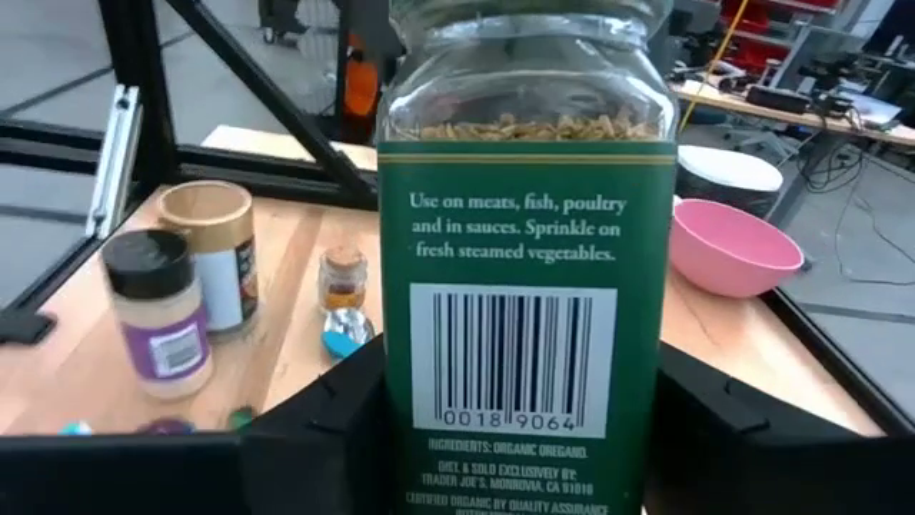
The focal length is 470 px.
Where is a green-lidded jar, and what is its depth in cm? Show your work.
Location: (525, 133)
Opposite edges: (382, 257), (665, 257)
Size in the image = 665 - 382 = 283 px
Physical size ≈ 4.2 cm
Depth = focal length * physical size / size in the image = 470 * 4.2 / 283 = 7.0 cm
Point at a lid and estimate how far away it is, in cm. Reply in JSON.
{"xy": [729, 169], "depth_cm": 175.2}
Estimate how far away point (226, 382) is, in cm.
33.2
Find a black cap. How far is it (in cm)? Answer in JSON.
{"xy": [145, 255], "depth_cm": 26.1}
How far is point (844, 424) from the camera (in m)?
0.419
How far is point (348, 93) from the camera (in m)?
2.377
